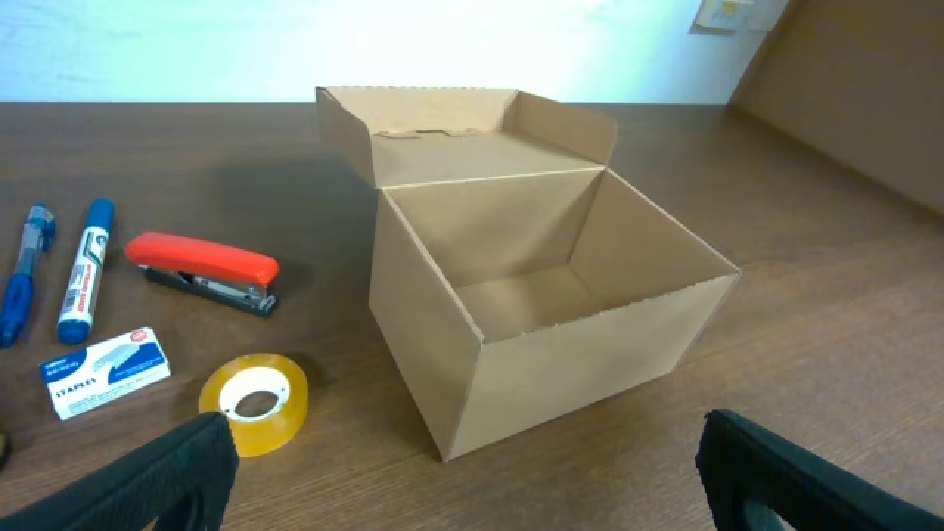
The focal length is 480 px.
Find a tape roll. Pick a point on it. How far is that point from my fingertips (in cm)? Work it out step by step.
Where the fingertips would meet: pixel (467, 436), depth: about 9.5 cm
Tape roll: pixel (257, 373), depth: about 27.4 cm
Ahead = object depth - fingertip depth = 27.4 - 9.5 = 17.9 cm
Right of the fingertips: about -12.2 cm
Down from the fingertips: about 2.8 cm
Distance = sqrt(ahead^2 + right^2 + down^2) = sqrt(17.9^2 + (-12.2)^2 + 2.8^2) = 21.8 cm
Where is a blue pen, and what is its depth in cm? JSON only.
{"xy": [40, 221], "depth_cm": 33.8}
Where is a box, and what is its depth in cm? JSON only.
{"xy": [549, 289], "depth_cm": 40.8}
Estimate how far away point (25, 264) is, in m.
0.308
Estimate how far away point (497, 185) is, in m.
0.334
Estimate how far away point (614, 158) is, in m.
0.650
